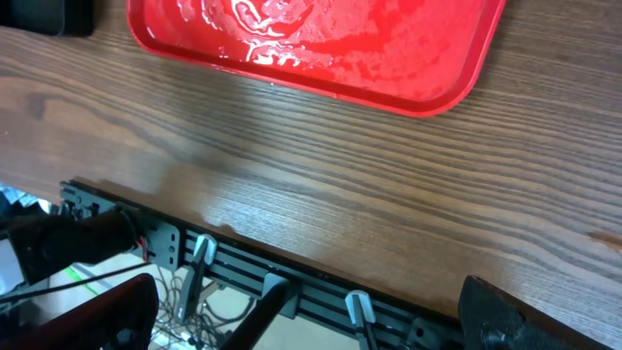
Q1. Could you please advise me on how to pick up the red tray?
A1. Please hold it by its raised rim and keep it level, as its inside looks wet.

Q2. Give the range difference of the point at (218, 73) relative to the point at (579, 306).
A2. approx. 88 millimeters

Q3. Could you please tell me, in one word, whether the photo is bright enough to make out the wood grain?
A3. Yes

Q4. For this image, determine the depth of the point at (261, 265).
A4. approx. 394 millimeters

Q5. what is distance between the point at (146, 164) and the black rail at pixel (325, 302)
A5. approx. 308 millimeters

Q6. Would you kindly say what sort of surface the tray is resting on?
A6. A brown wood-grain tabletop

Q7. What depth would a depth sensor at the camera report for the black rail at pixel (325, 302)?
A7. approx. 374 millimeters

